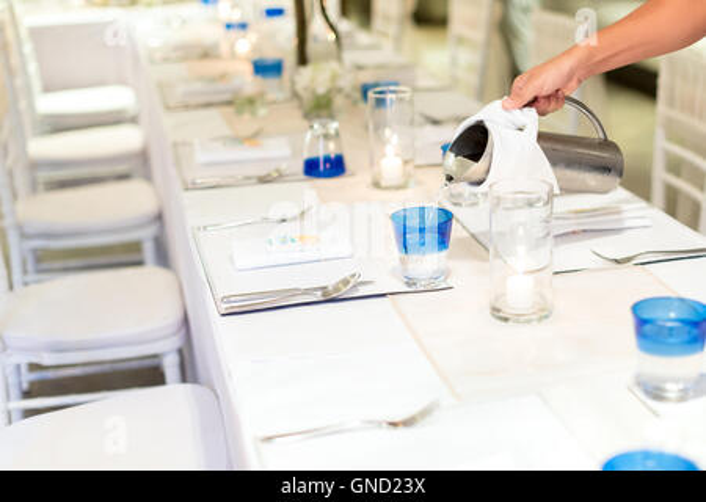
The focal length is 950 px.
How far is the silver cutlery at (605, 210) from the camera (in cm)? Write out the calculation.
Edge pixels: (553, 215), (646, 207)
Actual size ≈ 15.5 cm
Size in the image = √((646 - 553)² + (215 - 207)²) = 93 px
Depth = focal length · actual size / size in the image = 950 · 15.5 / 93 = 158.3 cm
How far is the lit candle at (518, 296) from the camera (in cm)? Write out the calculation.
Edge pixels: (520, 273), (520, 312)
Actual size ≈ 5.1 cm
Size in the image = 312 - 273 = 39 px
Depth = focal length · actual size / size in the image = 950 · 5.1 / 39 = 124.2 cm
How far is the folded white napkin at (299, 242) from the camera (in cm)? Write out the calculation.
Edge pixels: (232, 245), (351, 229)
Actual size ≈ 18.9 cm
Size in the image = √((351 - 232)² + (245 - 229)²) = 120 px
Depth = focal length · actual size / size in the image = 950 · 18.9 / 120 = 149.6 cm
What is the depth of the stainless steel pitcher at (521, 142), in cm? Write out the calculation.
Edge pixels: (443, 155), (624, 160)
Actual size ≈ 28.8 cm
Size in the image = √((624 - 443)² + (160 - 155)²) = 181 px
Depth = focal length · actual size / size in the image = 950 · 28.8 / 181 = 151.2 cm
